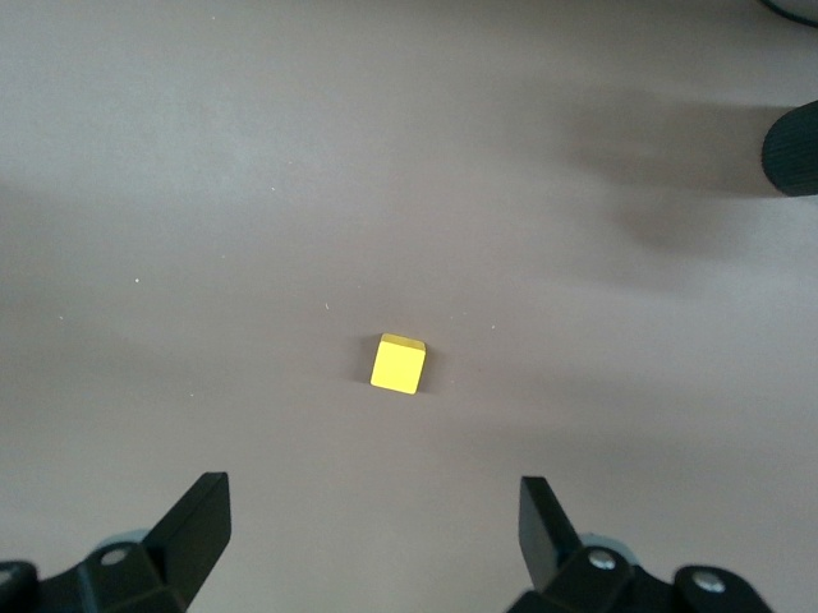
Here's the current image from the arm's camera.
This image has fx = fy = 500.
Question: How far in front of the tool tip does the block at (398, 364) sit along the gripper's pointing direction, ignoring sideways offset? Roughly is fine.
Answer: Something like 37 centimetres.

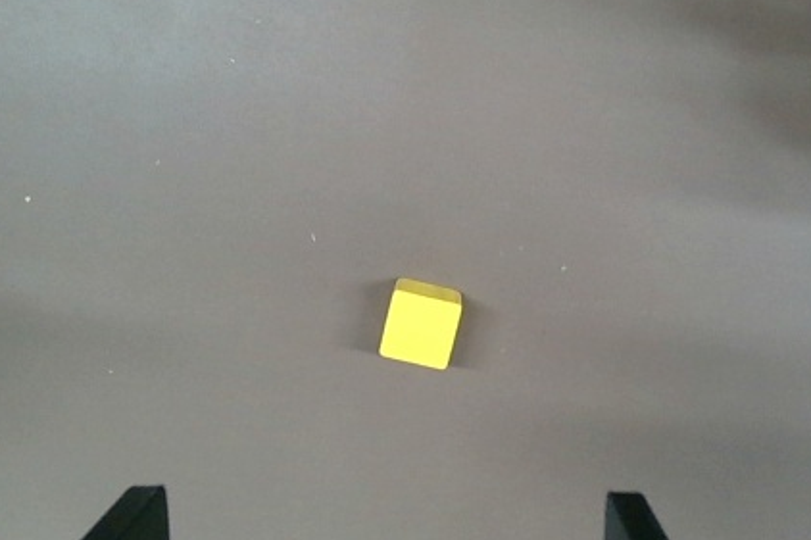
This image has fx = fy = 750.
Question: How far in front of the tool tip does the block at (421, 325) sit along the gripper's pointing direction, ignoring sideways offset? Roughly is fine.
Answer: Something like 36 centimetres.

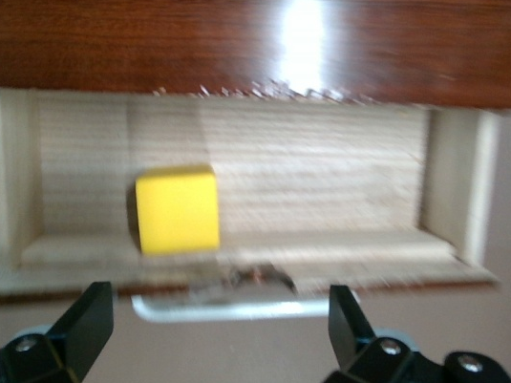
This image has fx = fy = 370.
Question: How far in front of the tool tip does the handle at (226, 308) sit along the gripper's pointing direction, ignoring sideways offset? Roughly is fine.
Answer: Something like 9 centimetres.

